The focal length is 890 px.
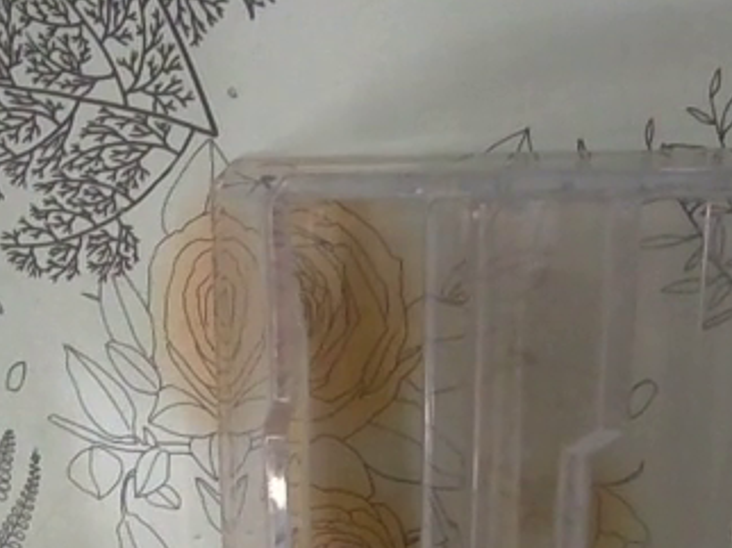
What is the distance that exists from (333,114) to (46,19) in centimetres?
4.7

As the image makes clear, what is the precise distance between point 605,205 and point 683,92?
0.02m

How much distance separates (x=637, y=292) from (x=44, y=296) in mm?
91

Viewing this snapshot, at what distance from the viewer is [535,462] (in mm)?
134

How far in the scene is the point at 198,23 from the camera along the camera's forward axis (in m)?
0.13

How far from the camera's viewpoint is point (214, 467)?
14.1 centimetres

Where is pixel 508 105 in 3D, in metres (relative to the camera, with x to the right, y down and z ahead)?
(0.020, -0.024, 0.131)

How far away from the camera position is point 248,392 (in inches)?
5.43

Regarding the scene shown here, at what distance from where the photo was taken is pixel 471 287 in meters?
0.13

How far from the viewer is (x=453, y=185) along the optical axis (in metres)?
0.13

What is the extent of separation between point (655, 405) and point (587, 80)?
0.05 meters

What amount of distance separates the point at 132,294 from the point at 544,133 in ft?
0.22

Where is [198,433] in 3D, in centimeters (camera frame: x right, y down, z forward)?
(-2.7, 2.6, 14.1)

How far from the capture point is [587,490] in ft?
0.44

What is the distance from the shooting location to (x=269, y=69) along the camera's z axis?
13.4 centimetres

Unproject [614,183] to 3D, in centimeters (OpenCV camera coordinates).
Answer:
(3.5, -1.2, 13.0)

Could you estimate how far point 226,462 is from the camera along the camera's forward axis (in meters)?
0.14

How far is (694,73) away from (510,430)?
5.6cm
